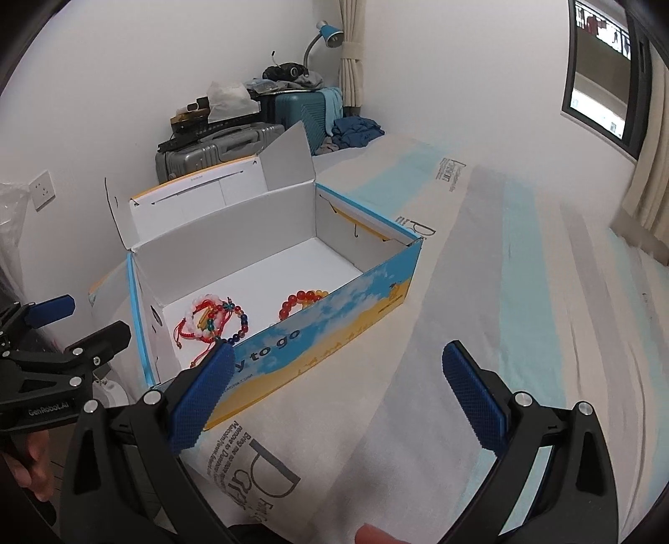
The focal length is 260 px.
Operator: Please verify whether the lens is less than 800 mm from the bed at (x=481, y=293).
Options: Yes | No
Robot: Yes
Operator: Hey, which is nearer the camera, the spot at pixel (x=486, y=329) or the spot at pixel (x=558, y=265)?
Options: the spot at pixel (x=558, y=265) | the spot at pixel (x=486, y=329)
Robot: the spot at pixel (x=486, y=329)
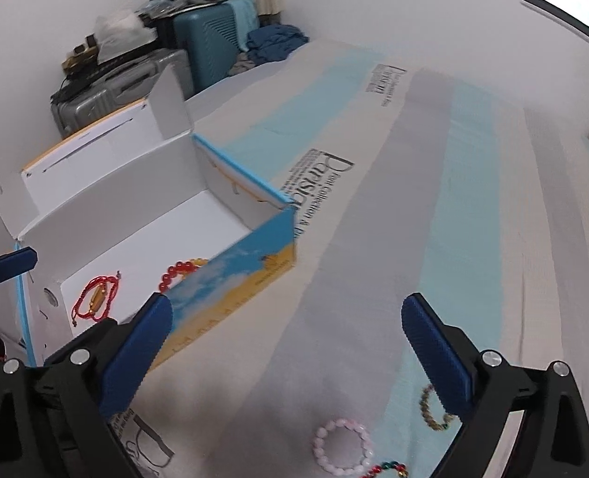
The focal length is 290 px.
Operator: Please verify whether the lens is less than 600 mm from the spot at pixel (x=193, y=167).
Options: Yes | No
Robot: Yes
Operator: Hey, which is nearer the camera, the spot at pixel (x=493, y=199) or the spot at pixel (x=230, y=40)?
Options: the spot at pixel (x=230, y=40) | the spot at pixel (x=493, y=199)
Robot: the spot at pixel (x=493, y=199)
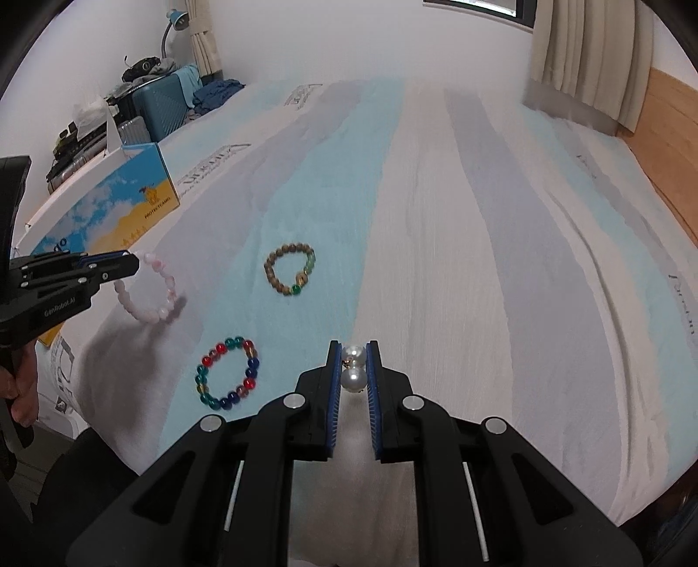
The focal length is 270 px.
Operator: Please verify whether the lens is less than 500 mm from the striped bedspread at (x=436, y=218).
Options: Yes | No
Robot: Yes
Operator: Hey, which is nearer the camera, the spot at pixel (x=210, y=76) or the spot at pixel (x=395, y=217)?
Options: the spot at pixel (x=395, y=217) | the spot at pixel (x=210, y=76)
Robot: the spot at pixel (x=395, y=217)
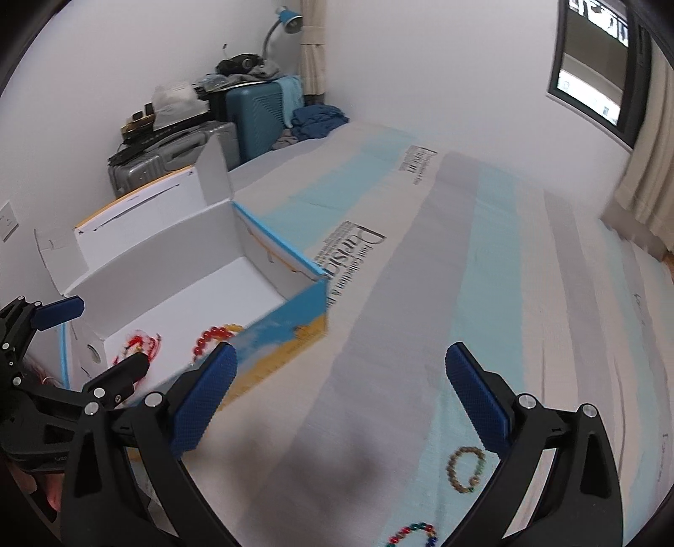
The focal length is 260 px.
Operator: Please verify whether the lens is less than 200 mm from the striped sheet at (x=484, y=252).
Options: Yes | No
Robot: No
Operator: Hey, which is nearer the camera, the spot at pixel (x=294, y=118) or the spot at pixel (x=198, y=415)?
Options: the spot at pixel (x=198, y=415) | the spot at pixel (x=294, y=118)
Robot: the spot at pixel (x=198, y=415)
